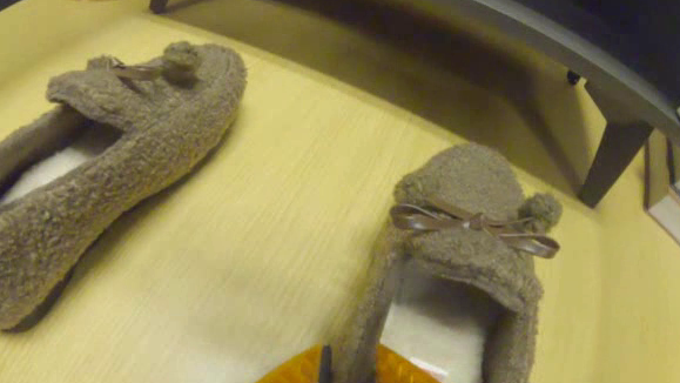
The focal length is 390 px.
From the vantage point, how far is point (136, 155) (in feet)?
0.49

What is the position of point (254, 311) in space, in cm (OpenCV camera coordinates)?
(-4.0, 6.3, 16.4)

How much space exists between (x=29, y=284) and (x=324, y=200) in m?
0.17

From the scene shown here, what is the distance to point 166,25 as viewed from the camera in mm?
316

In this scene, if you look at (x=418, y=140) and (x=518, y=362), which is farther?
(x=418, y=140)

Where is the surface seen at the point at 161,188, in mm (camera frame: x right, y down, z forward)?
(-92, -2, 179)

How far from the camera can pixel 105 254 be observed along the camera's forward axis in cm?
16.3

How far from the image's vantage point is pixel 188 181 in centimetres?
20.4

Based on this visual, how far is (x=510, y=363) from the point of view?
123mm

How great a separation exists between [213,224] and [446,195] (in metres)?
0.12

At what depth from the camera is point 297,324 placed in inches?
6.49

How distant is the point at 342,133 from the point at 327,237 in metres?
0.10

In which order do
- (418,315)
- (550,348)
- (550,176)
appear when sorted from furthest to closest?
(550,176)
(550,348)
(418,315)

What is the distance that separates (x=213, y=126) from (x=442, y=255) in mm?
136

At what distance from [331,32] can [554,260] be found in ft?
1.04

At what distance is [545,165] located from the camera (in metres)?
0.30

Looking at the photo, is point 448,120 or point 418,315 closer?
point 418,315

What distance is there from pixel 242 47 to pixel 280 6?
124 mm

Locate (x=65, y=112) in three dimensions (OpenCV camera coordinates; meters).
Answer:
(-0.143, -0.048, 0.154)

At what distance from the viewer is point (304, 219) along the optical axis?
20.6cm

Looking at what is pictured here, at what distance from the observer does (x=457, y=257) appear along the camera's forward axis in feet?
0.43

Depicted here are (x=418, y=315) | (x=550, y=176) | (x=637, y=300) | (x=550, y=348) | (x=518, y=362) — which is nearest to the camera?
(x=518, y=362)

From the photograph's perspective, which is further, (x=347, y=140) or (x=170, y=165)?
(x=347, y=140)
